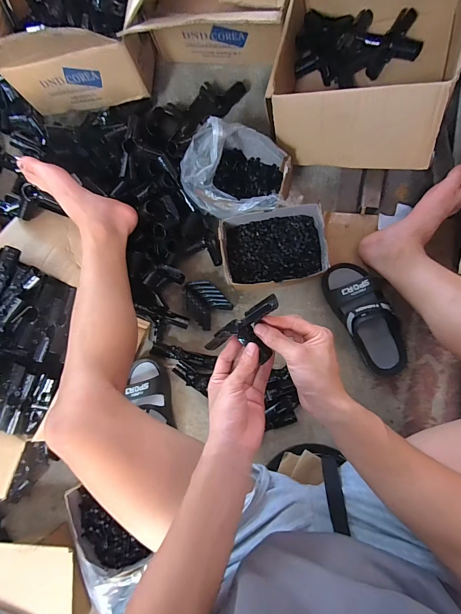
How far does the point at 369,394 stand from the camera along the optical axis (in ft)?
2.168

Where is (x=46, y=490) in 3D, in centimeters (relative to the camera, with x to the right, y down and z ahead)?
(-44.0, 43.9, 74.6)

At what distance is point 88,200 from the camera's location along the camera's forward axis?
1.995 feet

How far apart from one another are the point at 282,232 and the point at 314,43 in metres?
0.442

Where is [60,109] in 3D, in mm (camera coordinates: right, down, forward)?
(-438, -511, 806)

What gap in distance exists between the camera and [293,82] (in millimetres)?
736

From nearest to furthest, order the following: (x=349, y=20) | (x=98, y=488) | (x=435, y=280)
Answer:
(x=98, y=488), (x=435, y=280), (x=349, y=20)

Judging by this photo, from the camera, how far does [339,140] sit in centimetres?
63.5

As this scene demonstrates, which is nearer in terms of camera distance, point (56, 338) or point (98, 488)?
point (98, 488)

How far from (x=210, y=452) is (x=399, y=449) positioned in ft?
0.668

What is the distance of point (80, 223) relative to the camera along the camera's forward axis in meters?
0.601

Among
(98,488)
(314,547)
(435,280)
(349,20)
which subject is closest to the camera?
(314,547)

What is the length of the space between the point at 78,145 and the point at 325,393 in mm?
704

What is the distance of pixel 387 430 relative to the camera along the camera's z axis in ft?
1.131

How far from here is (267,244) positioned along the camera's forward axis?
684 millimetres

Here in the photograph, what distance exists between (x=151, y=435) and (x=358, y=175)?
0.689 metres

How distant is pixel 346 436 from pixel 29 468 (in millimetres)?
758

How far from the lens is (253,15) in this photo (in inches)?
22.27

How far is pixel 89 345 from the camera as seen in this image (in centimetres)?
51.7

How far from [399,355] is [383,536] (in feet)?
1.150

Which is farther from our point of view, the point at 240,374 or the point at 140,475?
the point at 140,475

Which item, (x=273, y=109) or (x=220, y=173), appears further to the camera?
(x=220, y=173)

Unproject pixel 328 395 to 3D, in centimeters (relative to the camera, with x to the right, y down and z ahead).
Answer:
(10.9, 9.9, 34.7)
